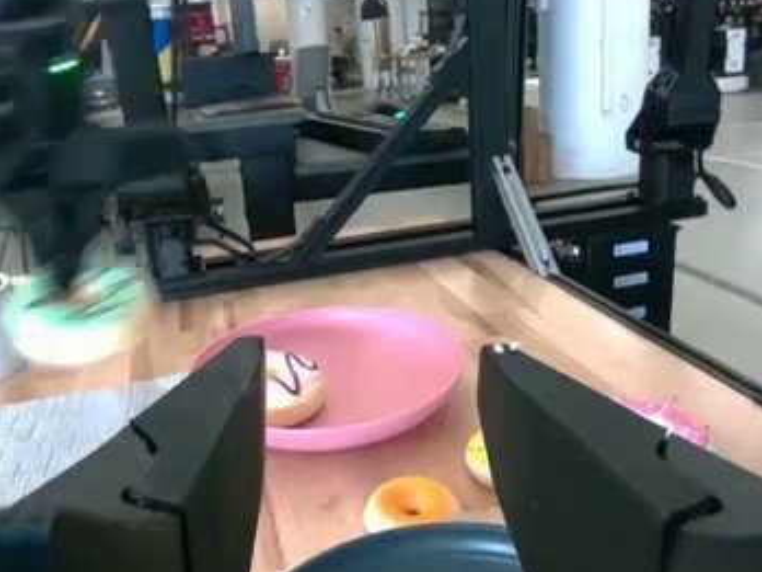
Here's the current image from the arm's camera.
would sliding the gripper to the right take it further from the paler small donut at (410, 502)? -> no
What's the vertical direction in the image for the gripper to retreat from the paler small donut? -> up
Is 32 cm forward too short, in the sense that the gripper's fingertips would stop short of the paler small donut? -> no
